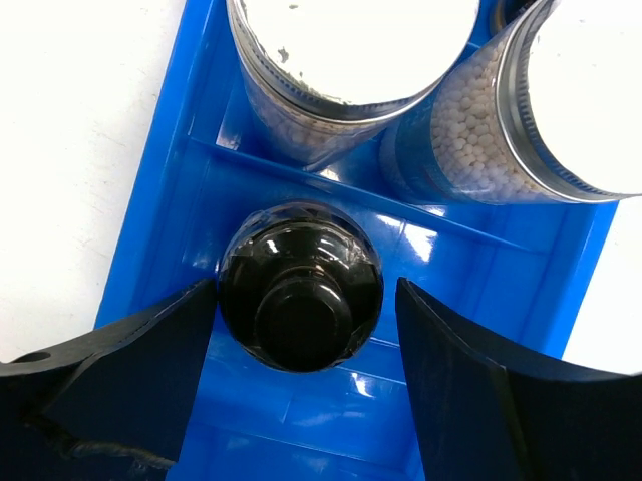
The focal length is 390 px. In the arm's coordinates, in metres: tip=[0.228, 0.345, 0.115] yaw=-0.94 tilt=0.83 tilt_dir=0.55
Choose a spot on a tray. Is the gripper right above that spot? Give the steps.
Tray: at (166, 169)
Going straight down, the gripper lands at: (304, 290)
Gap right in the image ≈ -0.053 m
Gap up in the image ≈ 0.046 m
Image right, in the arm's axes = (cos(yaw), sin(yaw)) = (cos(-0.94), sin(-0.94)) = (0.590, -0.808)
Image up, in the arm's axes = (-sin(yaw), cos(yaw)) = (0.808, 0.590)
Move = gap right × image right + gap up × image up = -0.053 × (0.590, -0.808) + 0.046 × (0.808, 0.590) = (0.006, 0.070) m
New position = tip + move = (0.228, 0.345) + (0.006, 0.070) = (0.234, 0.415) m
Length of the move = √(0.006² + 0.070²) = 0.070 m
Lined up (within 0.02 m)? 0.070 ≥ 0.02, so no
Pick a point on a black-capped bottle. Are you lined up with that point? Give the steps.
Black-capped bottle: at (300, 300)
Going straight down, the gripper lands at: (304, 290)
Gap right in the image ≈ -0.003 m
Gap up in the image ≈ 0.006 m (as if seen from straight overhead; perspective puts the point's pixel below the landing spot)
Image right, in the arm's axes = (cos(yaw), sin(yaw)) = (cos(-0.94), sin(-0.94)) = (0.590, -0.808)
Image up, in the arm's axes = (-sin(yaw), cos(yaw)) = (0.808, 0.590)
Move = gap right × image right + gap up × image up = -0.003 × (0.590, -0.808) + 0.006 × (0.808, 0.590) = (0.003, 0.006) m
New position = tip + move = (0.228, 0.345) + (0.003, 0.006) = (0.231, 0.351) m
Length of the move = √(0.003² + 0.006²) = 0.007 m
Lined up (within 0.02 m)? 0.007 < 0.02, so yes
